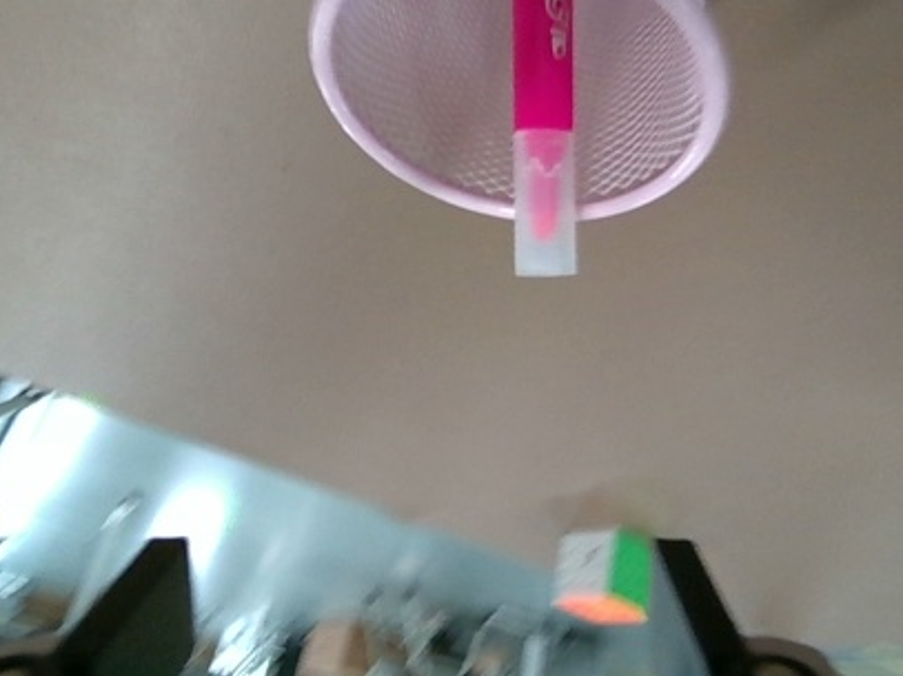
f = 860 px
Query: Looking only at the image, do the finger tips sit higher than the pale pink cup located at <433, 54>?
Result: no
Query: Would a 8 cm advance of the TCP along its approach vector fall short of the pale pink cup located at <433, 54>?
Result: no
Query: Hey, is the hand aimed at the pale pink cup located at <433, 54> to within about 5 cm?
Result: no
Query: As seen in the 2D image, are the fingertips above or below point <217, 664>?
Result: above
